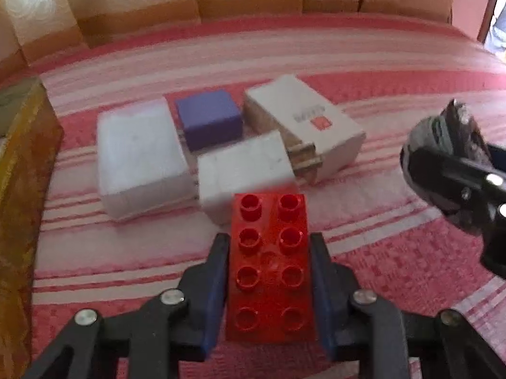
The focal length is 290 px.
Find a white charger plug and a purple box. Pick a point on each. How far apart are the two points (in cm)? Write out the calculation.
White charger plug: pixel (246, 176), depth ≈ 13.9 cm
Purple box: pixel (208, 119), depth ≈ 18.0 cm
Difference in the image plane ≈ 4.4 cm
Depth difference = 18.0 − 13.9 = 4.1 cm
Straight-line distance = √(difference in the image plane² + depth difference²) = √(4.4² + 4.1²) = 6.0 cm
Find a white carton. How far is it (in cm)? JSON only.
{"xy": [306, 124], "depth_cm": 17.0}
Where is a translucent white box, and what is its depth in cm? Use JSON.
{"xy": [139, 157], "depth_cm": 14.9}
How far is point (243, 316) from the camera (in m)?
0.09
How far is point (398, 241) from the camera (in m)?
0.14
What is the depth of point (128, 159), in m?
0.15
